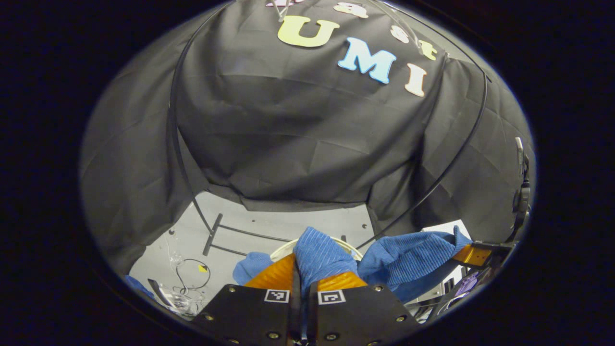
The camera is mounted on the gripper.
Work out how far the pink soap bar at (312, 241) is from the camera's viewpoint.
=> I don't see a pink soap bar.
Is there a grey floor in this image? Write 1 for yes and 0 for no.
=> 1
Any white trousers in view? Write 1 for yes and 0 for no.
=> 0
Estimate how far from the lens the point at (196, 269) is.
=> About 0.492 m.
